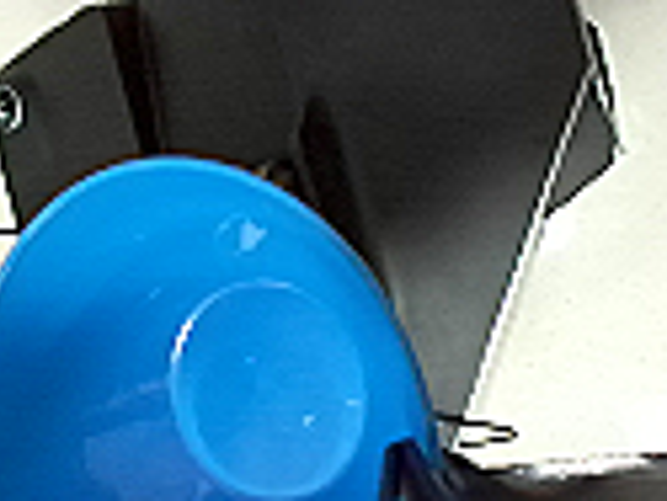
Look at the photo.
the spot at pixel (130, 242) depth from viewpoint:
17.3 cm
sensor-to-spot at pixel (258, 434) distance:
17.8 cm
deeper of the spot at pixel (573, 258) and the spot at pixel (376, 210):
the spot at pixel (573, 258)
range the spot at pixel (258, 434) to the spot at pixel (130, 242):
8.4 cm
